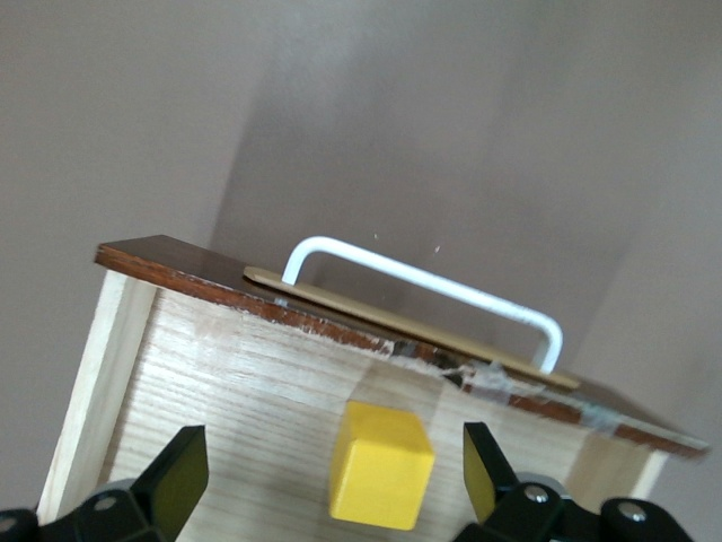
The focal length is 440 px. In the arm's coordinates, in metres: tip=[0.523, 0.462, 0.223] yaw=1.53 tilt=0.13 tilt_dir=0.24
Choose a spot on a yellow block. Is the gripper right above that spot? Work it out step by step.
Yellow block: pixel (381, 462)
Where the gripper would land: (339, 281)
Gap right in the picture ~ 0.022 m
Gap up in the picture ~ -0.059 m
Picture right, in the arm's axes = (cos(yaw), sin(yaw)) = (cos(1.53), sin(1.53)) = (0.041, 0.999)
Picture up, in the arm's axes = (-sin(yaw), cos(yaw)) = (-0.999, 0.041)
Move = gap right * picture right + gap up * picture up = 0.022 * (0.041, 0.999) + (-0.059) * (-0.999, 0.041) = (0.060, 0.020) m
New position = tip + move = (0.523, 0.462) + (0.060, 0.020) = (0.583, 0.482) m
Length of the move = sqrt(0.060**2 + 0.020**2) = 0.063 m
Lined up (within 0.02 m)? 0.063 >= 0.02, so no
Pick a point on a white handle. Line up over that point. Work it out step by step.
White handle: pixel (547, 352)
Where the gripper would land: (339, 281)
Gap right in the picture ~ 0.121 m
Gap up in the picture ~ -0.009 m
Picture right, in the arm's axes = (cos(yaw), sin(yaw)) = (cos(1.53), sin(1.53)) = (0.041, 0.999)
Picture up, in the arm's axes = (-sin(yaw), cos(yaw)) = (-0.999, 0.041)
Move = gap right * picture right + gap up * picture up = 0.121 * (0.041, 0.999) + (-0.009) * (-0.999, 0.041) = (0.014, 0.121) m
New position = tip + move = (0.523, 0.462) + (0.014, 0.121) = (0.537, 0.583) m
Length of the move = sqrt(0.014**2 + 0.121**2) = 0.122 m
Lined up before moving (within 0.02 m)? 0.122 >= 0.02, so no
